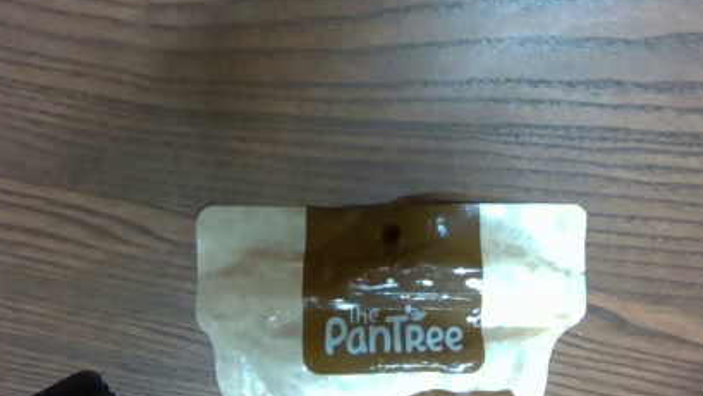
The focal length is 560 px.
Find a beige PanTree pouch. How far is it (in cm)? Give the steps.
Location: (387, 310)
Opposite edges: (215, 358), (549, 358)
Apparent size = 549 - 215 = 334 px
Real size ≈ 13.7 cm
Depth = focal length * real size / apparent size = 560 * 13.7 / 334 = 23.0 cm
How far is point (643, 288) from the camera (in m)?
0.237
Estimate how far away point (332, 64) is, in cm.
20.9
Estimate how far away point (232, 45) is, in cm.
20.7
